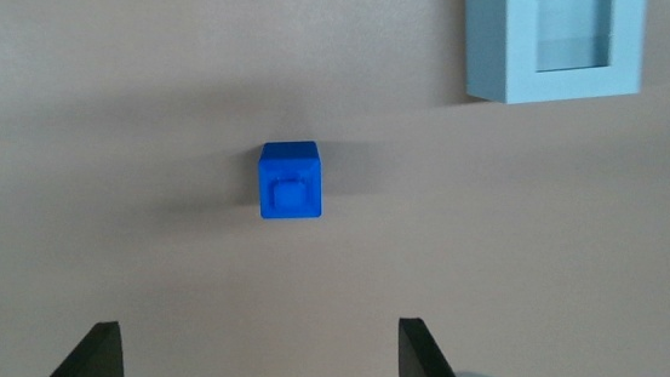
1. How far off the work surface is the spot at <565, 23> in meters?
0.067
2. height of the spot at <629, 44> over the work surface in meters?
0.076
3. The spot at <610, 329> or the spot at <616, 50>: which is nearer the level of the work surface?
spot at <610, 329>
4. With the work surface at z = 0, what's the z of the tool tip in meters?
0.256
